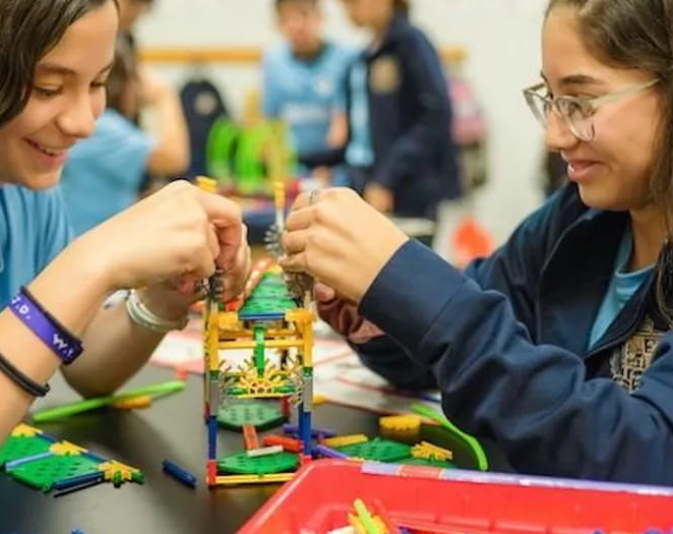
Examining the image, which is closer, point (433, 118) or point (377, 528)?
point (377, 528)

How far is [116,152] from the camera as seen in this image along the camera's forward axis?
2457 millimetres

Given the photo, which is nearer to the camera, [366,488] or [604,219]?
[366,488]

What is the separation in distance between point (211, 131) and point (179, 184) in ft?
11.6

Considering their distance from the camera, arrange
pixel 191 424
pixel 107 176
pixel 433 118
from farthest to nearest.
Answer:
1. pixel 433 118
2. pixel 107 176
3. pixel 191 424

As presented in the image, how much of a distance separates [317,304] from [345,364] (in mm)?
196

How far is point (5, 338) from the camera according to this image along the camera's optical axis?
79 centimetres

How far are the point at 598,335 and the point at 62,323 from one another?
543 millimetres

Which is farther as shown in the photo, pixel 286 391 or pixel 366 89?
pixel 366 89

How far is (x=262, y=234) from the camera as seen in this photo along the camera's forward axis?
79.6 inches

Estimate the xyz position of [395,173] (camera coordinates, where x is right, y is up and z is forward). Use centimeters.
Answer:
(20, 31, 342)

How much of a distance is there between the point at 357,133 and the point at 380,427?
2721mm

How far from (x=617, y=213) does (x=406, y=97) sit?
2.43 metres

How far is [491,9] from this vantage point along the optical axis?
4.38m

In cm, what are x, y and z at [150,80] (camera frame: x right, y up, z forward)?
(-65, 65, 357)

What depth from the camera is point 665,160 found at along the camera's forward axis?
92 cm

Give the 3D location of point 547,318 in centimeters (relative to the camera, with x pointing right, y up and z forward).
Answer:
(22, -6, 109)

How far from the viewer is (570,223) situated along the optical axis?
1.14 meters

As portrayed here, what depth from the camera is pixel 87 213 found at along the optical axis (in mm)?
2480

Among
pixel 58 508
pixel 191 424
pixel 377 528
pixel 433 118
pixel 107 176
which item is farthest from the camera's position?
pixel 433 118

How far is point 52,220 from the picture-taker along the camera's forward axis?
1304mm

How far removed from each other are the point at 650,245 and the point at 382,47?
252 centimetres

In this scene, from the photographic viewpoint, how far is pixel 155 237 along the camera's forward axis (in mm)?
858
